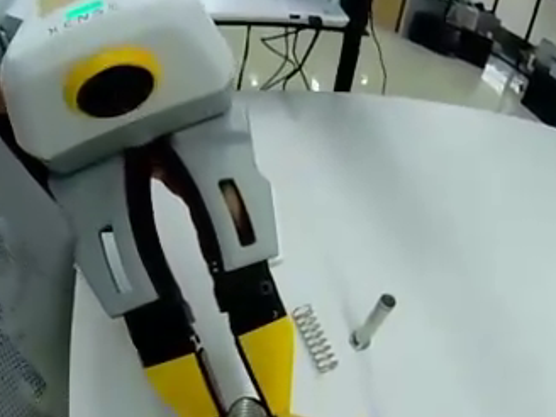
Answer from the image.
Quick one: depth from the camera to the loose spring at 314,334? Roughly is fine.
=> approx. 25 cm
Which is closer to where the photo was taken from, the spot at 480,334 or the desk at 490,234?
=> the spot at 480,334
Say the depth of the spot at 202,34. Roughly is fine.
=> approx. 9 cm
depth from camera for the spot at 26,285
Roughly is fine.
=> approx. 22 cm
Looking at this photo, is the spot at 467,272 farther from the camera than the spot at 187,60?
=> yes
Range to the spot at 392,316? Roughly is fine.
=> approx. 28 cm
